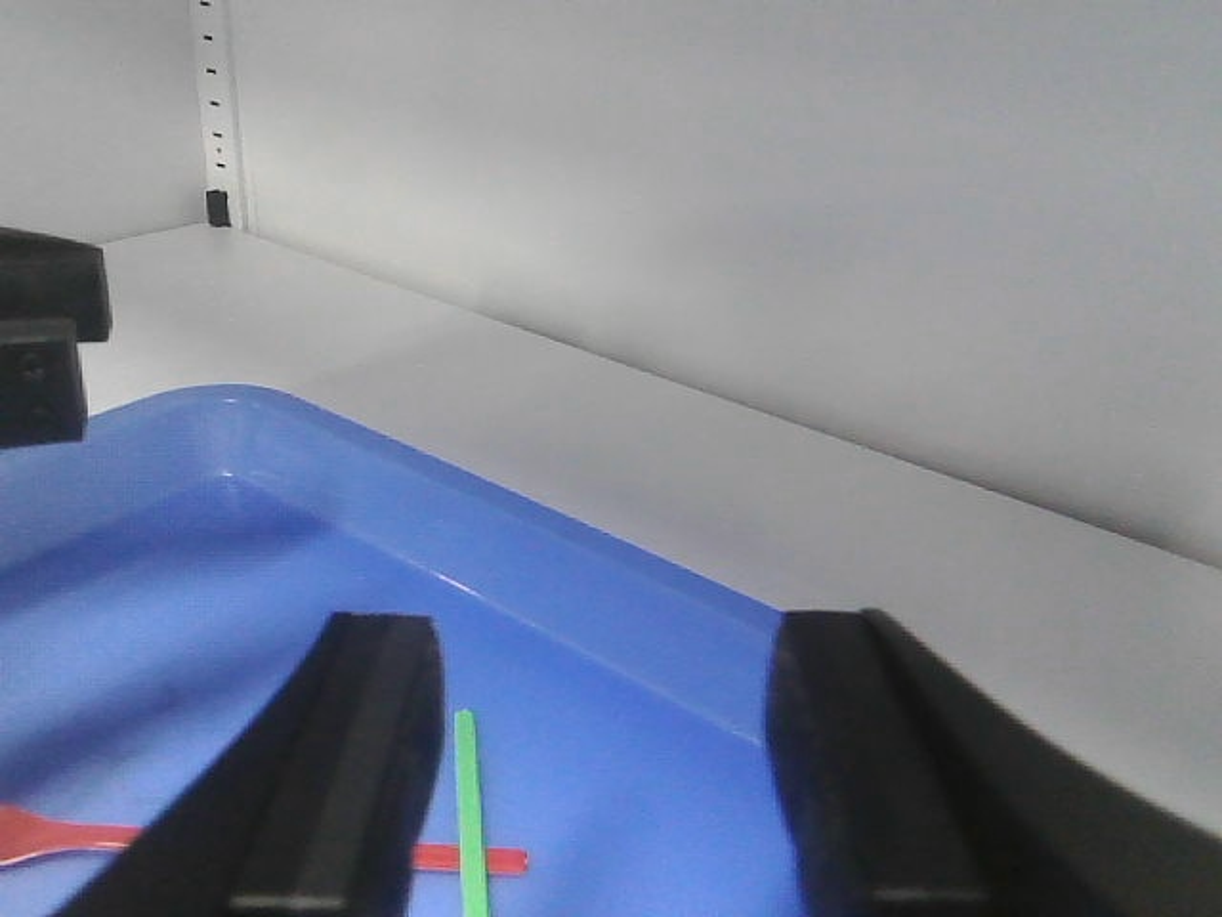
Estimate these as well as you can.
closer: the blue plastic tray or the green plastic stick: green plastic stick
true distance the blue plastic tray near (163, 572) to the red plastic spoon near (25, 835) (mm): 103
